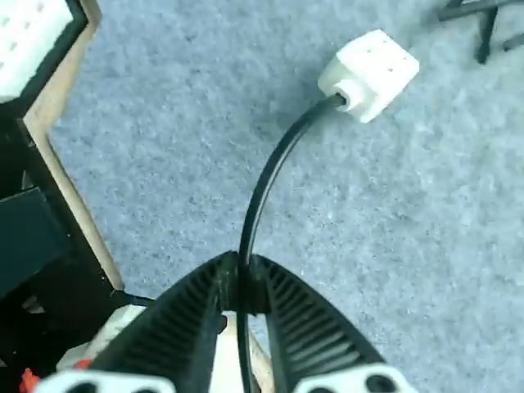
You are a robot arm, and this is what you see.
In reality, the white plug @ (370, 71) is 3 centimeters wide.
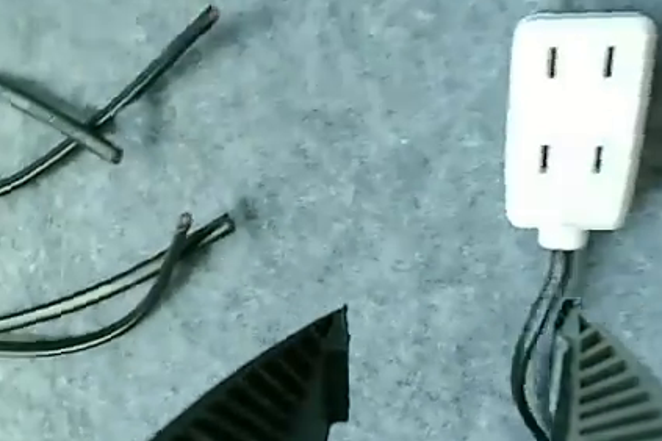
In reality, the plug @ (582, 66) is 3 centimeters wide.
